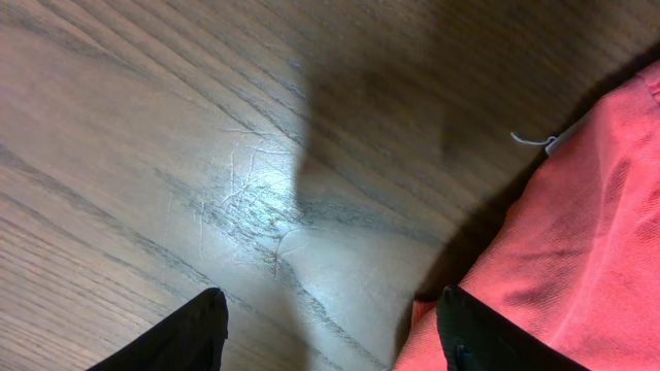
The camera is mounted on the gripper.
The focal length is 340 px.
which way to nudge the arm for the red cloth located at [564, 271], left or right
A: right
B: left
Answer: A
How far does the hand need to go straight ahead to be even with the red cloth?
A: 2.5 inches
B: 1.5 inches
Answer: B
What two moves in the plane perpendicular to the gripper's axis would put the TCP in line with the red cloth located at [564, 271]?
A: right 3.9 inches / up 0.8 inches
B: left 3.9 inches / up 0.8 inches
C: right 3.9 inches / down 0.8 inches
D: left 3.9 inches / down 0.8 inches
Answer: C
